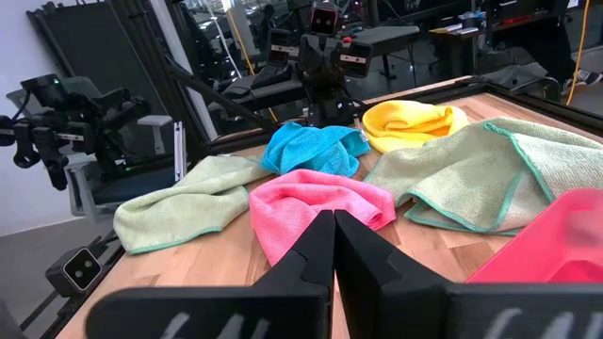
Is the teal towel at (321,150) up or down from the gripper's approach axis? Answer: down
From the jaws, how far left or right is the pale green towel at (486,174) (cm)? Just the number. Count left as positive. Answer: -21.1
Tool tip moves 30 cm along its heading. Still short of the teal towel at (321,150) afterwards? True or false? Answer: True
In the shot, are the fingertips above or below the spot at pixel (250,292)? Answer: Above
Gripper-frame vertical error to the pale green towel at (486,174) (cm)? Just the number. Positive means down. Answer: 8.0
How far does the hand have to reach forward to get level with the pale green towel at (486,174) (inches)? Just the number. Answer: 10.0
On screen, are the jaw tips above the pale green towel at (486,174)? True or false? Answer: False
